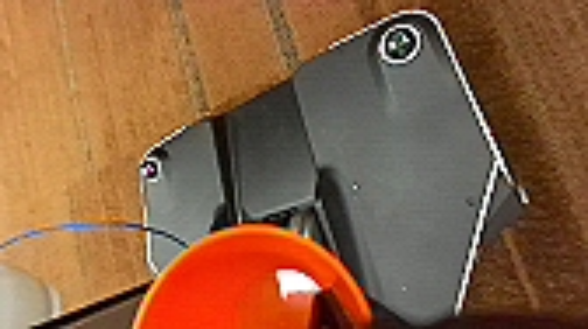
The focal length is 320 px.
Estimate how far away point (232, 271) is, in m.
0.160
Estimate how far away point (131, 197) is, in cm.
111.8
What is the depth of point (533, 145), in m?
0.601
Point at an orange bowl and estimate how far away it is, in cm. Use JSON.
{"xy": [243, 281], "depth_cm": 16.6}
